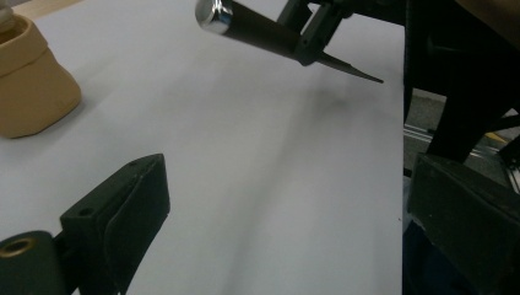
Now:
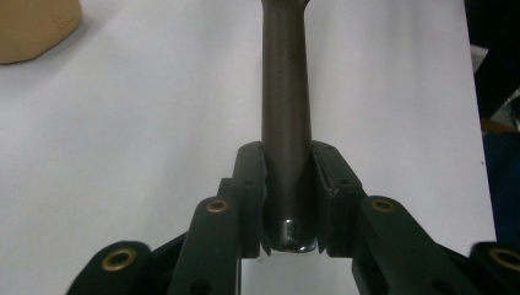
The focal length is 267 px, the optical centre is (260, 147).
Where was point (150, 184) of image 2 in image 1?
hidden
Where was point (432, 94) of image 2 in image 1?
[364, 159]
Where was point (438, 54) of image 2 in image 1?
[375, 124]
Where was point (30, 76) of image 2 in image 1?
[32, 147]
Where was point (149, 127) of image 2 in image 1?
hidden
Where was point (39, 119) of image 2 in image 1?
[33, 182]
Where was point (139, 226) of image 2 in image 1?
hidden
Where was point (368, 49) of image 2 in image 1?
[314, 121]
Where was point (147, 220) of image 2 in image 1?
hidden
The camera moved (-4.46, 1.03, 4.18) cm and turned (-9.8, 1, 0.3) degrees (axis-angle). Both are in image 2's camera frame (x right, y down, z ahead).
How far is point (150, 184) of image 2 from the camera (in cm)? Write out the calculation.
Same point in image 1: hidden, so can't triangulate
Depth by eye ≈ 14.9 cm
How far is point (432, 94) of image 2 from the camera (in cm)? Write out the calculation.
Same point in image 1: (364, 159)
Lens distortion: small
Without the rotation = (364, 159) rotated by (9.8, -1, -0.3) degrees = (359, 113)
Disparity in x = 359 - 432 = -73 px
Pixels from centre = 359 - 260 = 99 px
Depth = (focal length × move right - pixels from centre × move ahead) / disparity = (267 × (-4.46) - 99 × 4.18) / (-73) = (-1190.82 - 413.82) / (-73) = -1604.64 / (-73) = 22.0 cm
